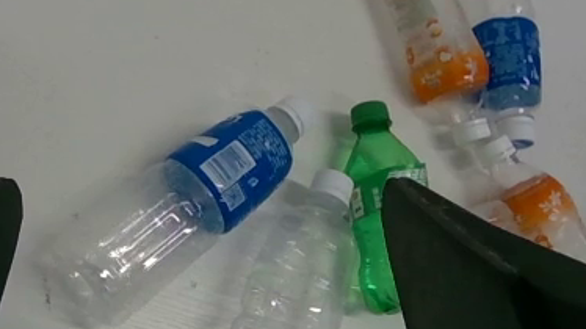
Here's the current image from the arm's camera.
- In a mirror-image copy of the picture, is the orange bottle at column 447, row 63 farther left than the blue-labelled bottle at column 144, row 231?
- Yes
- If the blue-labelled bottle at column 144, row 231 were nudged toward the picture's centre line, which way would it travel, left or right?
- Right
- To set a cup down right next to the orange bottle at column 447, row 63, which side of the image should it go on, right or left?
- Right
